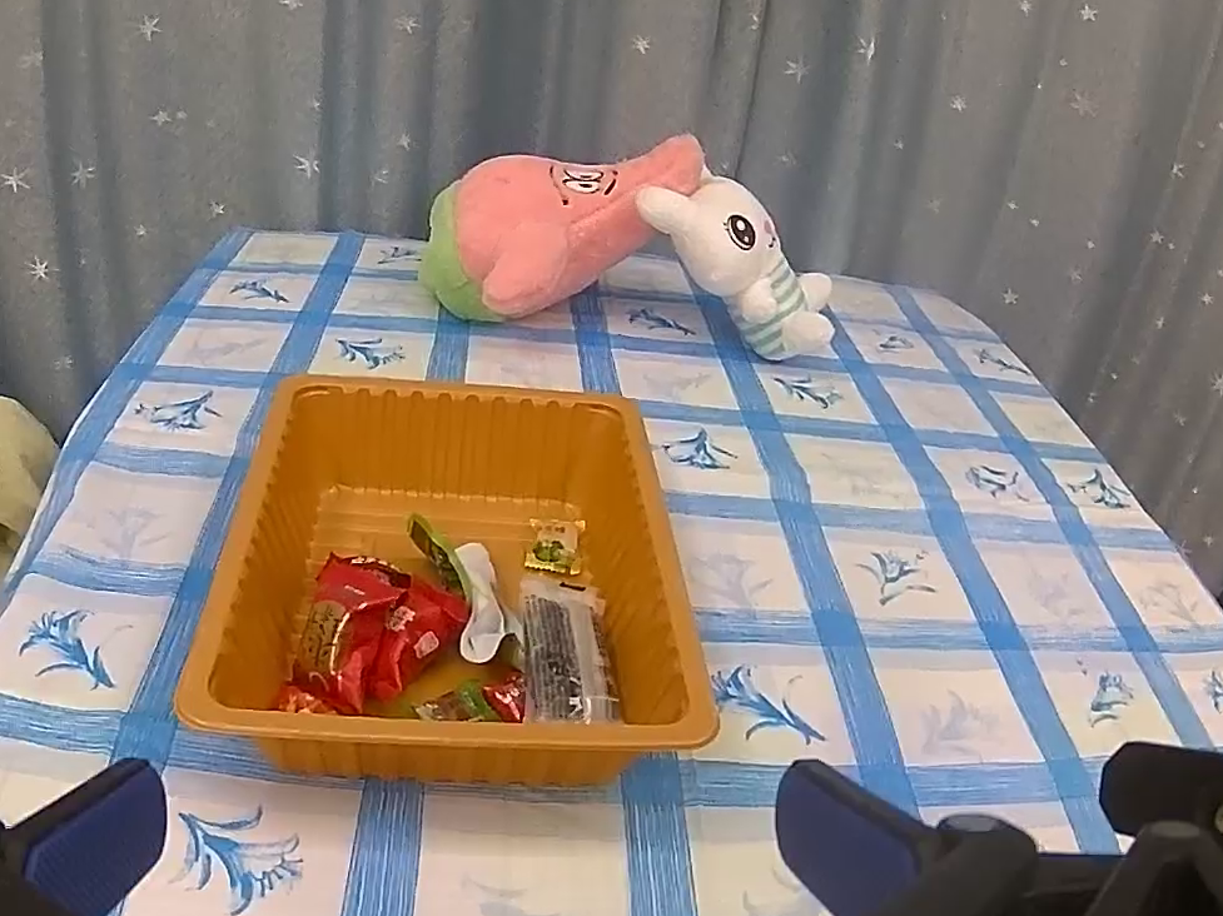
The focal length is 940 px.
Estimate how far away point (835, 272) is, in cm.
94.0
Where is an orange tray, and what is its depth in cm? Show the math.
Pixel: (249, 651)
Edges: (217, 570), (687, 595)
Size in pixels = √((687 - 217)² + (595 - 570)²) = 471 px
Actual size ≈ 21.5 cm
Depth = focal length × actual size / size in pixels = 940 × 21.5 / 471 = 42.9 cm
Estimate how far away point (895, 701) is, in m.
0.46
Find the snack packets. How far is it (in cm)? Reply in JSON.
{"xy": [407, 642], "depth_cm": 43.7}
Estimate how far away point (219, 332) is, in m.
0.73
